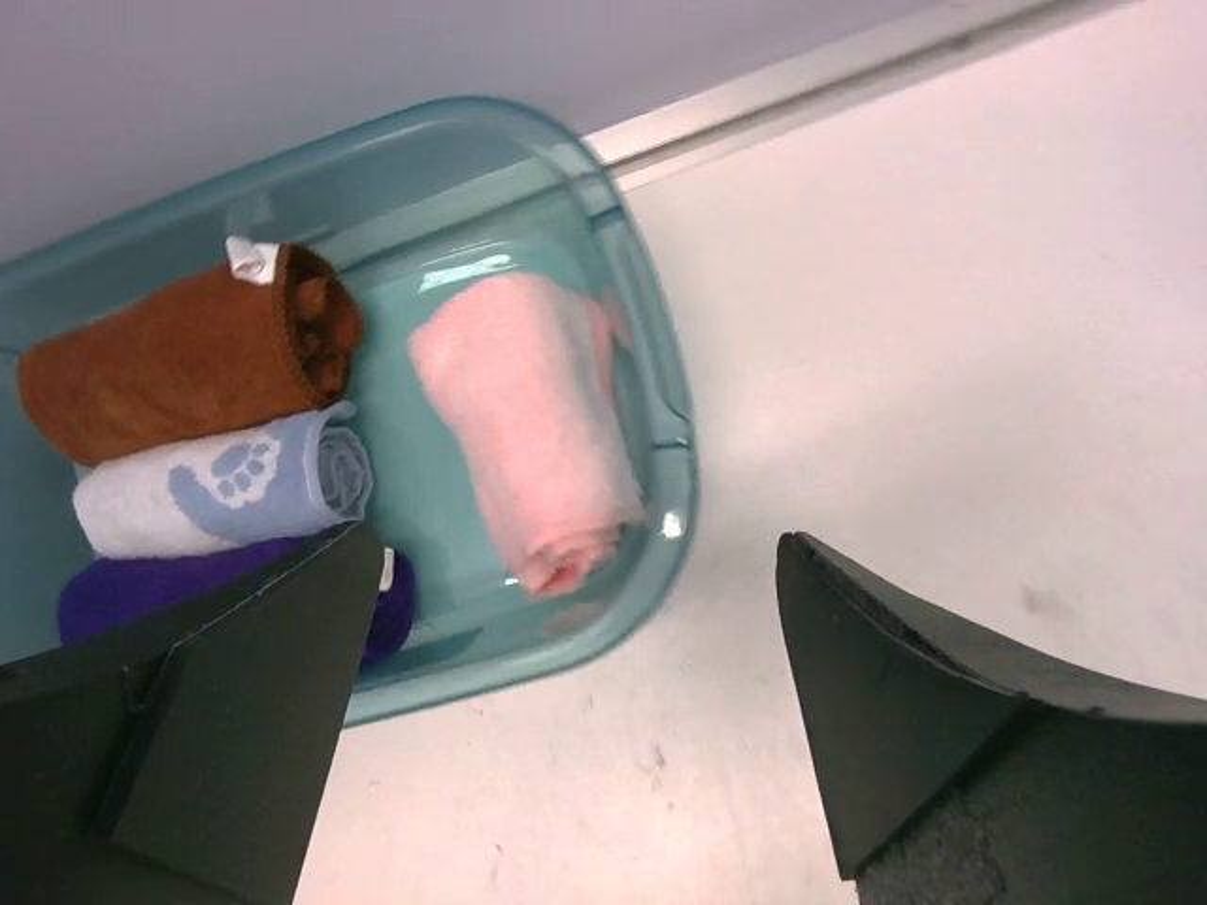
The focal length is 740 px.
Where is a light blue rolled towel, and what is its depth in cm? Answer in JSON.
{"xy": [217, 487], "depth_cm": 34.1}
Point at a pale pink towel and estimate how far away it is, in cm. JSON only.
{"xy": [529, 425], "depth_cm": 31.6}
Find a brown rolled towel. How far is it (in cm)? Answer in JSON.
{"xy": [189, 349], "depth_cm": 34.5}
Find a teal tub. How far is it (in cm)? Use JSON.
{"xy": [651, 340], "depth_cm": 30.0}
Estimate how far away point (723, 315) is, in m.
0.370
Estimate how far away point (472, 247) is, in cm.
39.8
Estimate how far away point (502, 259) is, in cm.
39.4
